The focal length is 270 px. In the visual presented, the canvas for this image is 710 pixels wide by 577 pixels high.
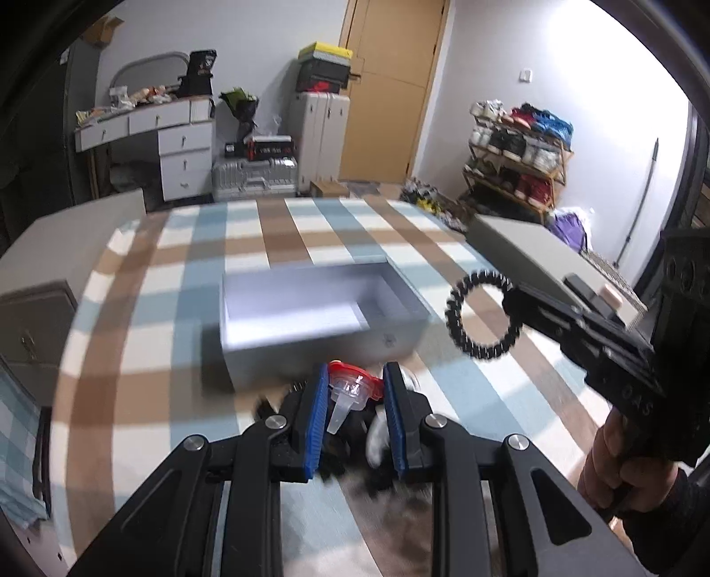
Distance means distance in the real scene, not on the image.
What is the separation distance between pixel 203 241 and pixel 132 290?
0.489 feet

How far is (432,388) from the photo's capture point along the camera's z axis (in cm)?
25.5

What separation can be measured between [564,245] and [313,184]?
137.2 centimetres

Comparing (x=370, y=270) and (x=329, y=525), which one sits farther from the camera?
(x=370, y=270)

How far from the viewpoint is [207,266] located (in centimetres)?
34.3

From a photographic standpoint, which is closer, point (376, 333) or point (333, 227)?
point (376, 333)

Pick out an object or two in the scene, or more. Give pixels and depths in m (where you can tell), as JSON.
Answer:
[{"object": "grey block", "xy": [523, 253], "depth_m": 0.463}, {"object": "open grey box", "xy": [310, 320], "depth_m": 0.297}, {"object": "plaid tablecloth", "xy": [310, 231], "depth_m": 0.463}, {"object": "grey cabinet", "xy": [31, 337]}]

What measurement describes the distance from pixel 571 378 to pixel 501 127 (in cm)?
160.1

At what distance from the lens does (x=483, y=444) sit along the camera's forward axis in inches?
2.69

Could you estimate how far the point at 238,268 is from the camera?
1.153ft

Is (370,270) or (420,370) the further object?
(370,270)

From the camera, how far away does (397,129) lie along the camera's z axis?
6.686ft

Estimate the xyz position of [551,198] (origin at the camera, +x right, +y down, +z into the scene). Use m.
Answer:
(1.079, -0.579, 1.136)

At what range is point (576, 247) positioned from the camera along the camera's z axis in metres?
1.000

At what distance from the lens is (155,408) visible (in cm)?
18.0

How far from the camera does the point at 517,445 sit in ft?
0.201

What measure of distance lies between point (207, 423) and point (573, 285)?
22.48 inches

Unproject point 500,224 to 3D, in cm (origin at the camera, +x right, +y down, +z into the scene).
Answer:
(34.2, -18.6, 56.4)
